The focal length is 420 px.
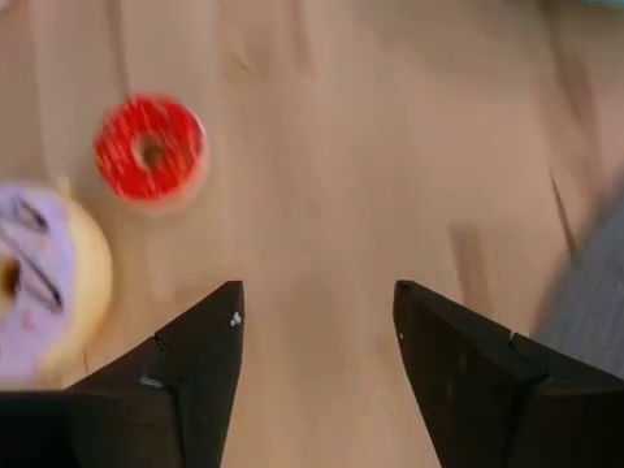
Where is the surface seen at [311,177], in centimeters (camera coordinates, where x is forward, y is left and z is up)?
(18.3, 0.1, 2.4)

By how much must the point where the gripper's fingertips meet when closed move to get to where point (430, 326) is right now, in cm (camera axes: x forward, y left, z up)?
(-2.2, -2.0, 0.0)

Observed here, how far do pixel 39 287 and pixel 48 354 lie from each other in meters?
0.026

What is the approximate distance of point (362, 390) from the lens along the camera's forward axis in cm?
17.3

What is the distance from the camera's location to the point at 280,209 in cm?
18.2

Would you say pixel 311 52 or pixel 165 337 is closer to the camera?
pixel 165 337

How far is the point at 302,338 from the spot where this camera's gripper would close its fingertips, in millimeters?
72

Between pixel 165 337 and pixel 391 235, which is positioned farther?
pixel 391 235

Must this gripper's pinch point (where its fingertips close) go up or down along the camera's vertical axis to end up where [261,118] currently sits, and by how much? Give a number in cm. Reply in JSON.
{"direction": "up", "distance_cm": 6.9}

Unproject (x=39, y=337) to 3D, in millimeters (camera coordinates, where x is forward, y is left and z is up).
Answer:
(157, 105, -40)

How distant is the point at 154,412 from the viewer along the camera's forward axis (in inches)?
1.97

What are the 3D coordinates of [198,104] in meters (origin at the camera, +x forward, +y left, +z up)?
(0.189, 0.052, 0.059)

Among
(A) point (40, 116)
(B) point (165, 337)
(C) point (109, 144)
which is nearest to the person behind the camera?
(B) point (165, 337)

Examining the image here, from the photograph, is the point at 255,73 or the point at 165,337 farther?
the point at 255,73

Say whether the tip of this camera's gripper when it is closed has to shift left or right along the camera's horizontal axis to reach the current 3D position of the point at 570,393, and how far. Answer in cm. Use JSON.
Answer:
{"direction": "right", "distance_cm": 2.8}

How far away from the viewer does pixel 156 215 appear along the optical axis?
0.186 m

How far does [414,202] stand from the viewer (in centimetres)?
17.9

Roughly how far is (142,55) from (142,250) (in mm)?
91

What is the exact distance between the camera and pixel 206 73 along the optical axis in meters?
0.190

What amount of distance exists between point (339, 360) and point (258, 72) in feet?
0.427

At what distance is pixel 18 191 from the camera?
0.163 metres

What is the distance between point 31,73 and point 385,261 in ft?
0.623

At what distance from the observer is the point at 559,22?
0.181 m

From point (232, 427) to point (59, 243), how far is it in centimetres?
10.2

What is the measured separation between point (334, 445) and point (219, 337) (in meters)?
0.118

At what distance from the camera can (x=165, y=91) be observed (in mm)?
191

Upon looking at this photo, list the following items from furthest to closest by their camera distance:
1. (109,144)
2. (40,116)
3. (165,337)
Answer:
(40,116)
(109,144)
(165,337)
